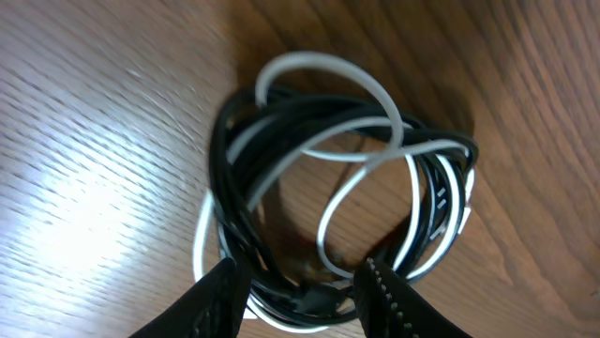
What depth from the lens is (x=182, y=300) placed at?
6.7 centimetres

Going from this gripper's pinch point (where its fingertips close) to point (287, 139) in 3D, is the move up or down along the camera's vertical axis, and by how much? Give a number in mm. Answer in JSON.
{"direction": "up", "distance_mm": 45}

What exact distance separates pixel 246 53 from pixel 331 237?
0.097m

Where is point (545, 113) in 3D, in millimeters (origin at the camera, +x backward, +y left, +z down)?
(-156, -126, -29)

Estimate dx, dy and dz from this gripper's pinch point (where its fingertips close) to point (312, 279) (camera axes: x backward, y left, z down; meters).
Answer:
(-0.073, -0.007, 0.027)

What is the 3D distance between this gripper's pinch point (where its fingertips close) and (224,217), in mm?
37

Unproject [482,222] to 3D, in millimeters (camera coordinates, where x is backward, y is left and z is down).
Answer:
(-183, -109, 32)

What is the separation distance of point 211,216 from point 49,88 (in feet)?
0.240

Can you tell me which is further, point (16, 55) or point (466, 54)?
point (466, 54)

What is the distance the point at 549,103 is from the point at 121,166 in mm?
202

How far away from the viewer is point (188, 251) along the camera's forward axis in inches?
5.52

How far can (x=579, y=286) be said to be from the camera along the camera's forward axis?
0.252m

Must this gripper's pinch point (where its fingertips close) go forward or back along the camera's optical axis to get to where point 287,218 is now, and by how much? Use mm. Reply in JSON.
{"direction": "forward", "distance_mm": 50}

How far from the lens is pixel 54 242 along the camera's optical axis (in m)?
0.122

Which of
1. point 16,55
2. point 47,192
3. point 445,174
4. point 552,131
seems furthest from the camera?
point 552,131

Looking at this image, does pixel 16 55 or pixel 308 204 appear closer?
pixel 16 55

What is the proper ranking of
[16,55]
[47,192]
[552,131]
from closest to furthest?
[16,55]
[47,192]
[552,131]

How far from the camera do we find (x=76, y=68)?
0.098 meters

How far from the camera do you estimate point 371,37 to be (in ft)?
0.382

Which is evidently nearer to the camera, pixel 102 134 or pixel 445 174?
pixel 102 134

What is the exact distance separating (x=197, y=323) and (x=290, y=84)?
8.5 centimetres

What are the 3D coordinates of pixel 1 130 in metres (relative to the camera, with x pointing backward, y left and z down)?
(-0.100, 0.100, -0.013)

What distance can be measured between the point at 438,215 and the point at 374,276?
8.6 cm

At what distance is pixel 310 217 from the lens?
14.8 centimetres

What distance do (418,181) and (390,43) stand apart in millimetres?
68

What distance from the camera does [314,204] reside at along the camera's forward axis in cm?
14.5

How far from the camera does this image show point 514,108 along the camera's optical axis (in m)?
0.150
